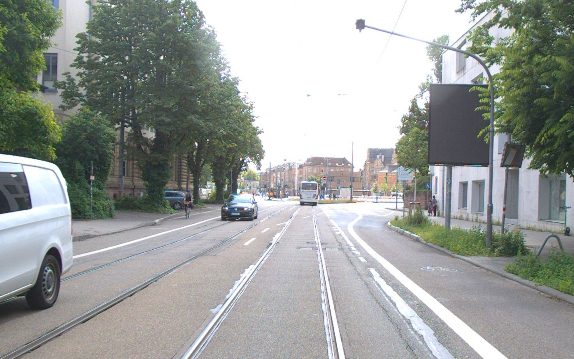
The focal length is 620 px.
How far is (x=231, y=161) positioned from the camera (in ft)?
256

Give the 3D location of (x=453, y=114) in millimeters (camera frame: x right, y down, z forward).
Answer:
(6640, -2461, 24402)

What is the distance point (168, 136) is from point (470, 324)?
3833 cm

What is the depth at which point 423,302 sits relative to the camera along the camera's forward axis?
351 inches

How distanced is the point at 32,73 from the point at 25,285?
14.7 metres

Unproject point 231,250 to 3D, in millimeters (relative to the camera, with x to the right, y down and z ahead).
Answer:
(-1499, 1827, 16657)

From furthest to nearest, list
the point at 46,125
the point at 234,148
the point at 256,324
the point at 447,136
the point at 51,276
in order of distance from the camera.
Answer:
the point at 234,148
the point at 447,136
the point at 46,125
the point at 51,276
the point at 256,324

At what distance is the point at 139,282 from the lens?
10.6 meters

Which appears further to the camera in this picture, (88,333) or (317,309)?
(317,309)

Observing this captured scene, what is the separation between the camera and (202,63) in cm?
4134

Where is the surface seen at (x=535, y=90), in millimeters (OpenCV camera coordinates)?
(6819, -2321, 16615)

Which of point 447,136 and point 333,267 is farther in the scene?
point 447,136

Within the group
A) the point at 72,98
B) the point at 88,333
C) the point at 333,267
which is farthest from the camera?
the point at 72,98

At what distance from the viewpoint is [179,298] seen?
9026mm

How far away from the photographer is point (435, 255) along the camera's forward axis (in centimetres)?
1730

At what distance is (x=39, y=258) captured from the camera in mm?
7762

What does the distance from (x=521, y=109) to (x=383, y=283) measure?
8.87m

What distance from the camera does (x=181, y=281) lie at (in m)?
10.6

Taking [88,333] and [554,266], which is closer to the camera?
[88,333]

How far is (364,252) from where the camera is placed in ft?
56.7

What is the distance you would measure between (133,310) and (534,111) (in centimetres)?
1353

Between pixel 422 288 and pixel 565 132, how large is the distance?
317 inches

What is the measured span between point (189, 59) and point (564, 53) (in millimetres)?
31791
